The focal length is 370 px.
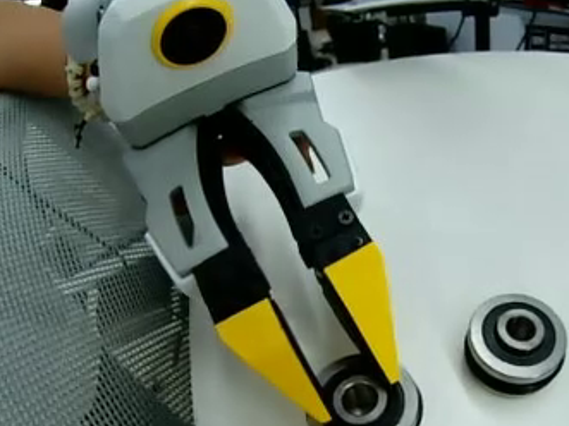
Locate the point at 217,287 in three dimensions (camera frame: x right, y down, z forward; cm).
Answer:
(-2.3, 2.4, 12.2)

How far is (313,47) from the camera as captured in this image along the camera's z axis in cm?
363.3

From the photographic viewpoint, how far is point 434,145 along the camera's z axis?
0.282m

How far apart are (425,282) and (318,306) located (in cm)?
5.5

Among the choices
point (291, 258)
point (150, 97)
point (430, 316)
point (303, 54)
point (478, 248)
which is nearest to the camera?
point (150, 97)

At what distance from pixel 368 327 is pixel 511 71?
507 mm

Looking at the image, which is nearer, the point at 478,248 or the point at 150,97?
the point at 150,97

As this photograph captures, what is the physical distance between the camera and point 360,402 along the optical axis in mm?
117

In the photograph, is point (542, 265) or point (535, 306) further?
point (542, 265)

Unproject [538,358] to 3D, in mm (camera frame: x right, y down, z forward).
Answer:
(93, 52, 103)

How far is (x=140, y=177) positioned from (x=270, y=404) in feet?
0.350

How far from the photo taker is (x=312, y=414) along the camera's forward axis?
0.108m

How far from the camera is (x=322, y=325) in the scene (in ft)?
0.549

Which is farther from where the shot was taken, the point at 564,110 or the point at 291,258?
the point at 564,110

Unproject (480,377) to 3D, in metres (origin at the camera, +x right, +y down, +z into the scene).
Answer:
(0.074, 0.063, 0.114)

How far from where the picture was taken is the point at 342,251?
0.402 feet

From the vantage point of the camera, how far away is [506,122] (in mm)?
298

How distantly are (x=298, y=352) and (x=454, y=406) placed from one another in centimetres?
6.7

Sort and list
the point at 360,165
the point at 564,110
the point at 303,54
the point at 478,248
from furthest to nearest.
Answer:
the point at 303,54 > the point at 564,110 > the point at 360,165 > the point at 478,248

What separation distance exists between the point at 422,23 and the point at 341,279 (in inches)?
107.65

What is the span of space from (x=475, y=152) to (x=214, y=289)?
235mm

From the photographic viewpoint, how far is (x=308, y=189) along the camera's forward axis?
133mm

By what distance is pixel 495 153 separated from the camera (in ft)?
0.832
